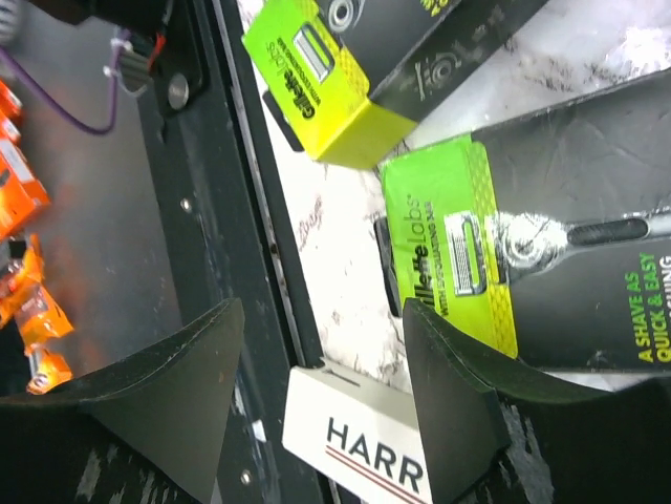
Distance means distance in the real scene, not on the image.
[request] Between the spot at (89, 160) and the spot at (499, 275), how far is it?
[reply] Just about 505 mm.
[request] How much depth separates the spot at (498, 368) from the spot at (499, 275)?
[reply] 79 mm farther.
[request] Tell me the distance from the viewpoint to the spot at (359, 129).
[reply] 209 mm or so.
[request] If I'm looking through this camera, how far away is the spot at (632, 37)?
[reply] Estimated at 175 mm.
